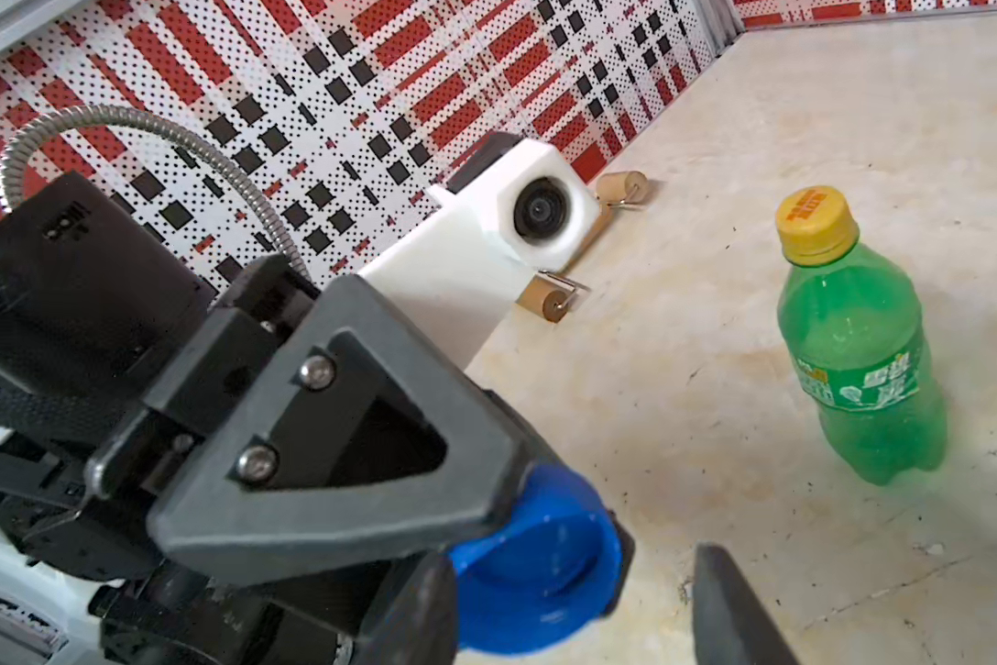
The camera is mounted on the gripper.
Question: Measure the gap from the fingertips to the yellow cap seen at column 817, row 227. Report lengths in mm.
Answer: 196 mm

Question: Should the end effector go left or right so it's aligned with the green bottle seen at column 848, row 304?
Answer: Right

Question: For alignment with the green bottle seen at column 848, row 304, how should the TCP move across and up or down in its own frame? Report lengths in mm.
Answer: Right by 116 mm; down by 54 mm

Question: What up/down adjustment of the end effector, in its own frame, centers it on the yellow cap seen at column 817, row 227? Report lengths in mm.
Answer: Down by 20 mm

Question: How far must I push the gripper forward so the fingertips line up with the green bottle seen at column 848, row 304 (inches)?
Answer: 6.6 in

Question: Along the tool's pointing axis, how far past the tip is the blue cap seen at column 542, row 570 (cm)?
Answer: 1.4 cm

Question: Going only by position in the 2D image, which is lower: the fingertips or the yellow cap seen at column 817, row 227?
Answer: The fingertips

